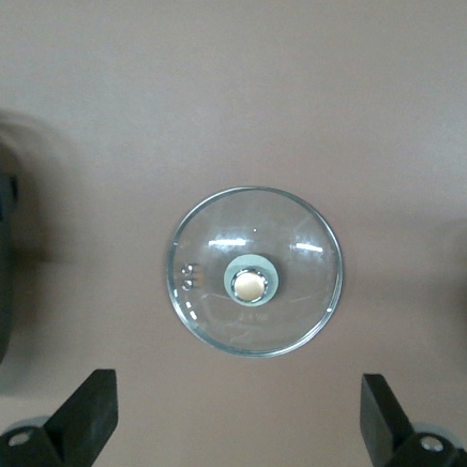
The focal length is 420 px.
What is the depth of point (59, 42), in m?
0.534
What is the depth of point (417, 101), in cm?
53.0
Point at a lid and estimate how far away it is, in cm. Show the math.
Location: (256, 266)
Opposite edges: (167, 272), (342, 272)
Apparent size = 342 − 167 = 175 px
Actual size ≈ 24.2 cm
Depth = focal length × actual size / apparent size = 420 × 24.2 / 175 = 58.1 cm
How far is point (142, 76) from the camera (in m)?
0.537
